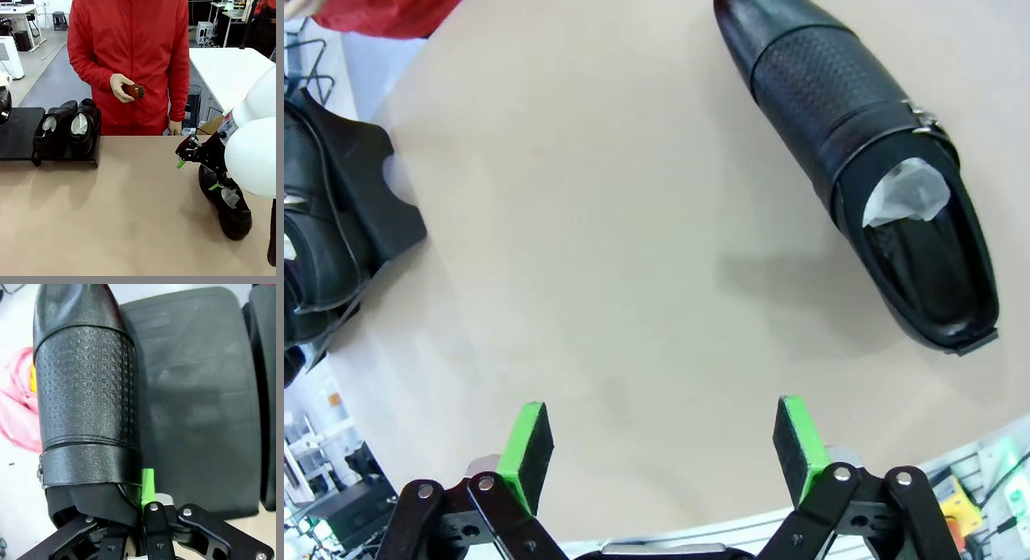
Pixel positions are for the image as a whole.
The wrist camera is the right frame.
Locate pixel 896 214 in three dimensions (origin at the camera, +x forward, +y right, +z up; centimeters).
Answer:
(19.6, 12.6, 3.9)

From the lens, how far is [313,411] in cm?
279.3

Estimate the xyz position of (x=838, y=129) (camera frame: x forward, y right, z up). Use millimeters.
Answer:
(189, 92, 80)

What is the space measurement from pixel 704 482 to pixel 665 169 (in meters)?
0.28

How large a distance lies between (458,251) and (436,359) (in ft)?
0.50

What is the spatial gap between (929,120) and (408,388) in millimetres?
632

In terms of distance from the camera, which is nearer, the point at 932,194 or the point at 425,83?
the point at 932,194

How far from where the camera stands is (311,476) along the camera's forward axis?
2900mm

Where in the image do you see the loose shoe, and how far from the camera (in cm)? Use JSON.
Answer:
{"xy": [867, 153], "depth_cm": 17.6}

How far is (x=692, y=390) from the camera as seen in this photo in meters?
0.34

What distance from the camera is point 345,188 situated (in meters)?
0.34

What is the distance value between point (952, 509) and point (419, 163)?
0.71 m

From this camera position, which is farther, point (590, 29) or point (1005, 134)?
point (590, 29)

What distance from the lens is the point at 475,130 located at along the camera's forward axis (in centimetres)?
36.9

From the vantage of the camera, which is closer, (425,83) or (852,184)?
(852,184)

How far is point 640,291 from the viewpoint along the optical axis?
341 millimetres

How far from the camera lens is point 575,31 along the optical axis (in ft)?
1.01

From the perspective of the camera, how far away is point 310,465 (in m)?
2.98
